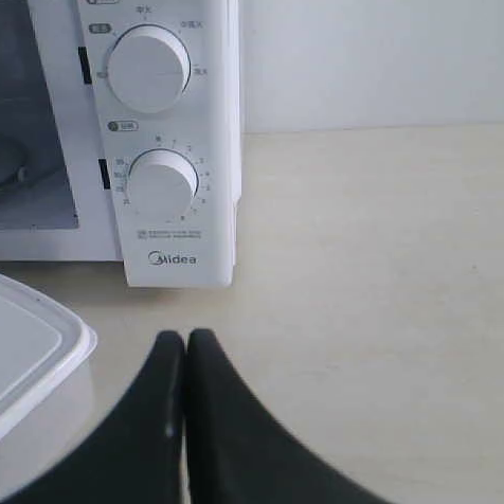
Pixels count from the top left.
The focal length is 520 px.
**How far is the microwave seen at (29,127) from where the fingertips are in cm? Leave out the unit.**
44.8

